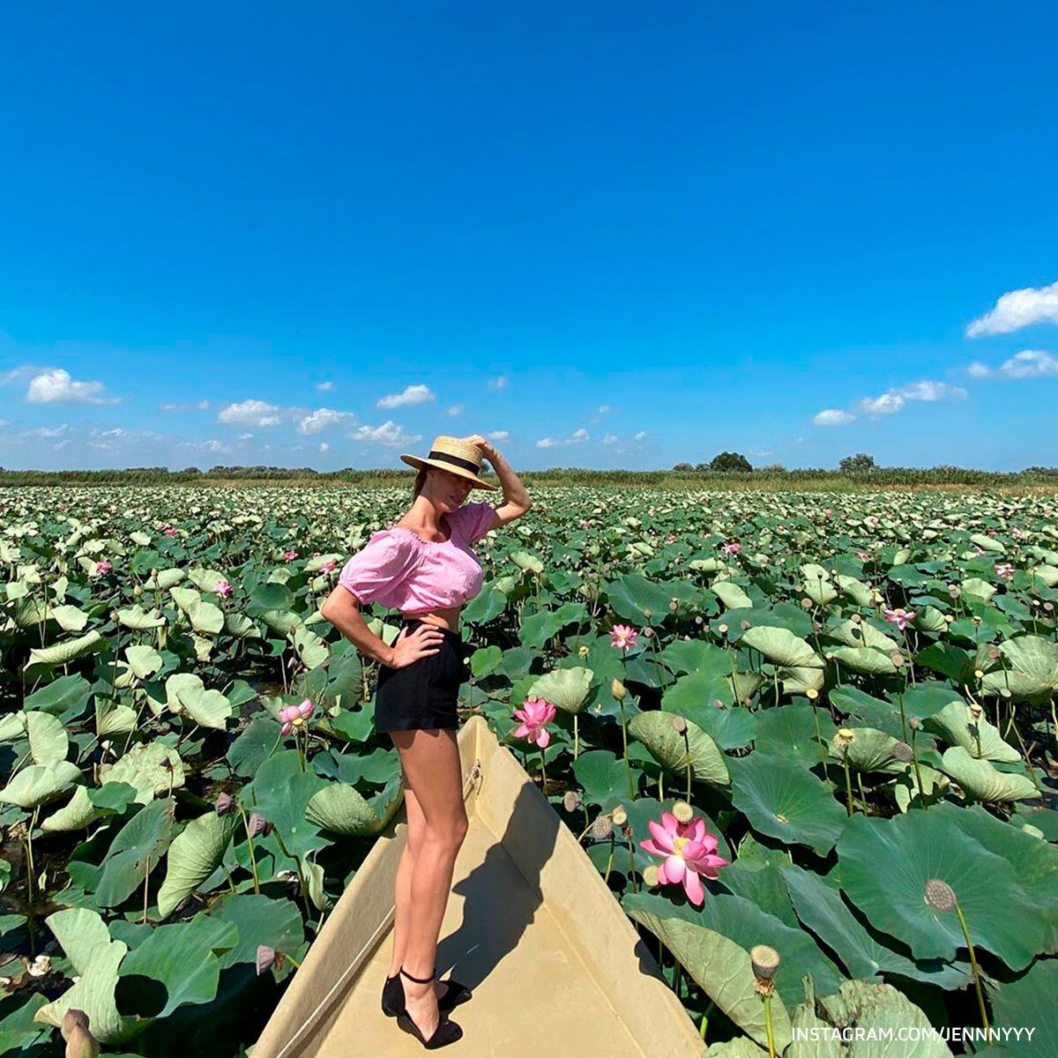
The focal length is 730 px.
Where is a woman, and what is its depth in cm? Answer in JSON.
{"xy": [428, 697], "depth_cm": 203.5}
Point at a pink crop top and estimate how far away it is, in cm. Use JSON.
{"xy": [421, 564], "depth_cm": 212.5}
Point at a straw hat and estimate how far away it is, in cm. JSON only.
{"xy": [453, 459], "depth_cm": 217.0}
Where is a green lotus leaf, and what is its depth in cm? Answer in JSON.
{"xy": [943, 863], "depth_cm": 204.3}
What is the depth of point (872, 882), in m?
2.030
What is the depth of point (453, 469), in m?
2.089
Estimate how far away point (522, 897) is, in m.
2.568
